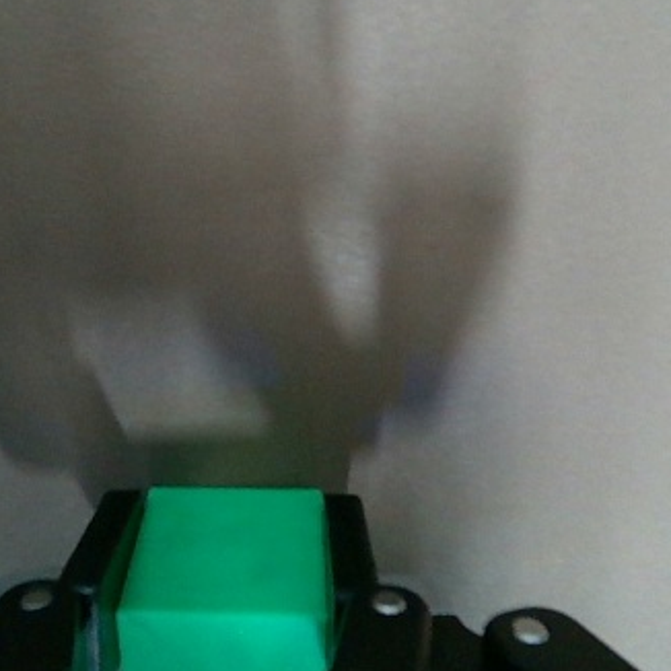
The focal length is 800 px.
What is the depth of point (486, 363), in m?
0.15
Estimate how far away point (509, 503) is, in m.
0.17
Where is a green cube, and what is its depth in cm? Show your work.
Position in the image: (223, 618)
Edge pixels: (118, 622), (330, 622)
Apparent size = 330 - 118 = 212 px
Physical size ~ 3.3 cm
Distance = focal length * physical size / apparent size = 800 * 3.3 / 212 = 12.5 cm
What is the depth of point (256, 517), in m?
0.15
